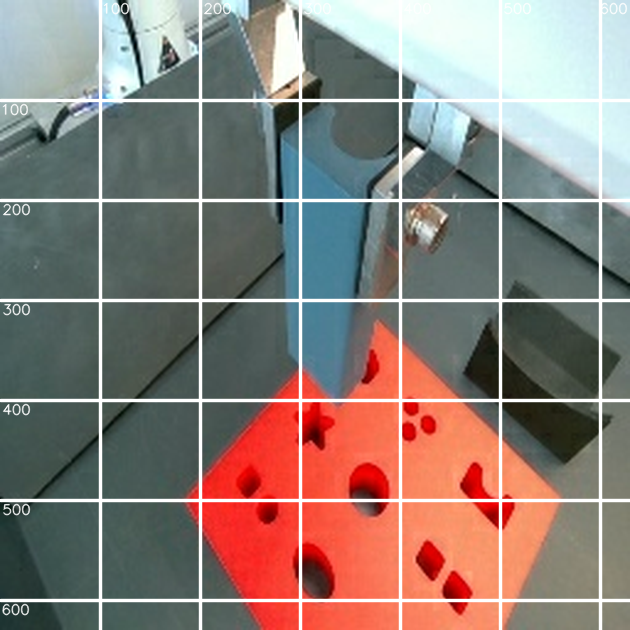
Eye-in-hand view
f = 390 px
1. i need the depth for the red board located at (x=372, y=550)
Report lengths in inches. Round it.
12
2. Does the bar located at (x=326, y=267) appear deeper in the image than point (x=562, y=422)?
no
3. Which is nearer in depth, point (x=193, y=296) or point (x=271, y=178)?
point (x=271, y=178)
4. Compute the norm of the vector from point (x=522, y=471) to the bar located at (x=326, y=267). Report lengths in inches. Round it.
11
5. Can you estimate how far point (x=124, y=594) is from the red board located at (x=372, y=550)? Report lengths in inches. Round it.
9
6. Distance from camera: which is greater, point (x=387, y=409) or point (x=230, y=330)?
point (x=230, y=330)
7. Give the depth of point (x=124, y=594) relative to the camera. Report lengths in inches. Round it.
13
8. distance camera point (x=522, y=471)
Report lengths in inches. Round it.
13
